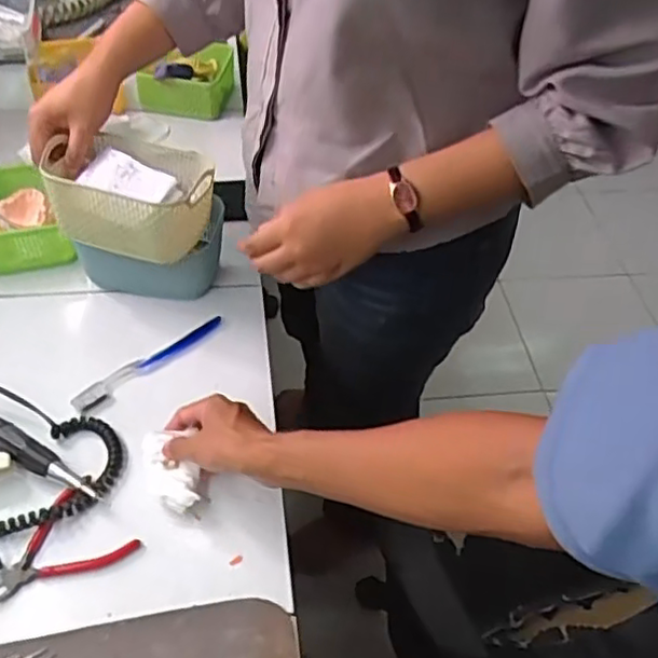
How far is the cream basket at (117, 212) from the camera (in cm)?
75.3
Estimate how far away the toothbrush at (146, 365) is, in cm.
76.7
